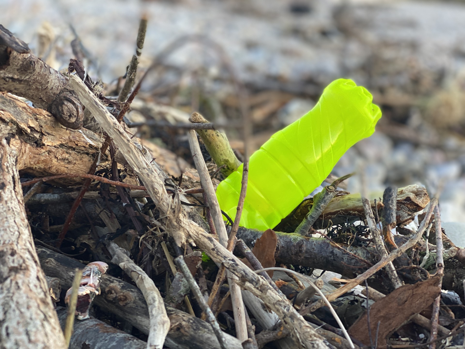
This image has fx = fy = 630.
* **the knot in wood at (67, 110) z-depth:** 25.7 inches
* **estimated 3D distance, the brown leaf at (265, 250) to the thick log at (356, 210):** 5.2 inches
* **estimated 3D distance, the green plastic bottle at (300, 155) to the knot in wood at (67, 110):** 10.6 inches
